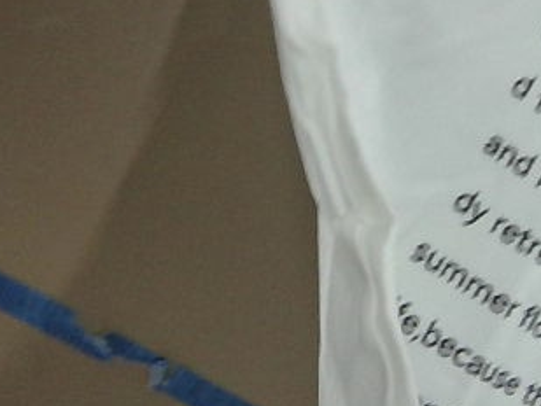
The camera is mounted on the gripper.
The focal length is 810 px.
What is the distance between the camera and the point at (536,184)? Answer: Estimated at 240 millimetres.
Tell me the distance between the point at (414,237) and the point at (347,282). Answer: It's about 24 millimetres.
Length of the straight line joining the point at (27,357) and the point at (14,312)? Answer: Best guess: 14 millimetres.
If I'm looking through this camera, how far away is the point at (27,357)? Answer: The depth is 244 millimetres.
